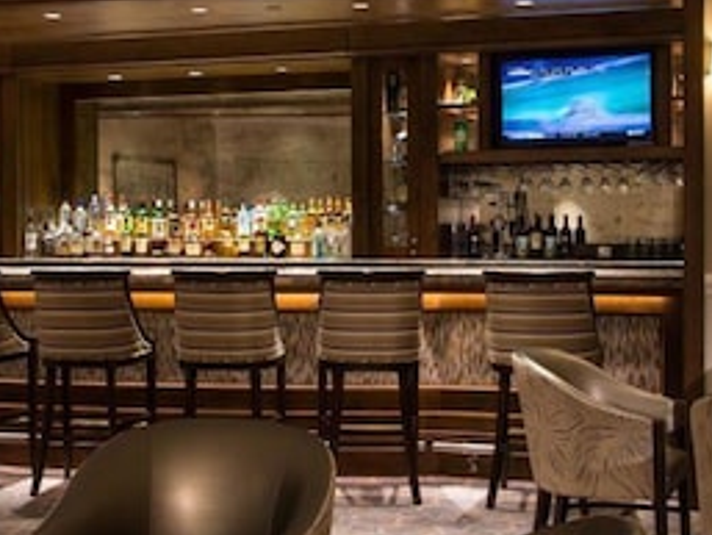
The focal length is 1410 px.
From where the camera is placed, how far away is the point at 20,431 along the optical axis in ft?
24.9

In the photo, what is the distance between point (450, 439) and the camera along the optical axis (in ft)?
23.8

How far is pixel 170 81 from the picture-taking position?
1094 centimetres

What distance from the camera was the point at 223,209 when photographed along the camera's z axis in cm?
1094

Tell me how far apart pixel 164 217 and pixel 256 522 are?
7.60 metres

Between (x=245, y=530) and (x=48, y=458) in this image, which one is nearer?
(x=245, y=530)

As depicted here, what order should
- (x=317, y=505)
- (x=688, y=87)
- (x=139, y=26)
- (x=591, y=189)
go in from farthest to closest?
(x=591, y=189) > (x=139, y=26) > (x=688, y=87) > (x=317, y=505)

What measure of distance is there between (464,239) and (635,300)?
2.99m

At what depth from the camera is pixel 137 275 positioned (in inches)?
286

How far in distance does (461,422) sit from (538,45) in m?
3.21

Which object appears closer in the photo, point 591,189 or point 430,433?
point 430,433

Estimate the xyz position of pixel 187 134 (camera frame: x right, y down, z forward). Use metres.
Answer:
(-1.36, -1.07, 11.26)

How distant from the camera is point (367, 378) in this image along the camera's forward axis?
732 cm

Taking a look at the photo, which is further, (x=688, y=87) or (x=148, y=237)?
(x=148, y=237)

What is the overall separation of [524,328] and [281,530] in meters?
3.28

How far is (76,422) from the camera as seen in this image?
7.57m

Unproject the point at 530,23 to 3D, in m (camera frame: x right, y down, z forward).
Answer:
(1.16, -1.63, 9.41)

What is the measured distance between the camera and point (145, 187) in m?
11.3

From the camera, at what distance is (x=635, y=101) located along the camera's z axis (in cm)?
934

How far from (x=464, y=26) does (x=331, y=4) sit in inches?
92.9

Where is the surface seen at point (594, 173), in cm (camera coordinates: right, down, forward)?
(162, -64, 967)

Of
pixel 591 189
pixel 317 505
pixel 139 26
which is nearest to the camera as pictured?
pixel 317 505

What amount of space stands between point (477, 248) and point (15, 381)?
11.2ft
